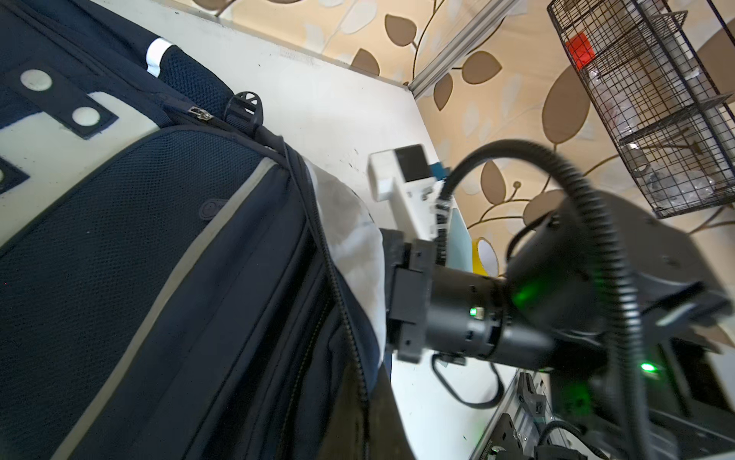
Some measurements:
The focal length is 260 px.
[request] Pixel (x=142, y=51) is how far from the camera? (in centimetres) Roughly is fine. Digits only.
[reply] 25
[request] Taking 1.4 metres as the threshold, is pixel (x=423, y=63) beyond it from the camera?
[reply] no
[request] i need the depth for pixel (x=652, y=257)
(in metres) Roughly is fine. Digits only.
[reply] 0.12
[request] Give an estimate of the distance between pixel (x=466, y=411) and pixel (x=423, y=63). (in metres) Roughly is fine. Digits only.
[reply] 0.74
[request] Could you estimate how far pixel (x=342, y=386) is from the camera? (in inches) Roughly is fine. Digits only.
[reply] 3
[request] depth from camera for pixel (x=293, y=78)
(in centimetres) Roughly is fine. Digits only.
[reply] 43
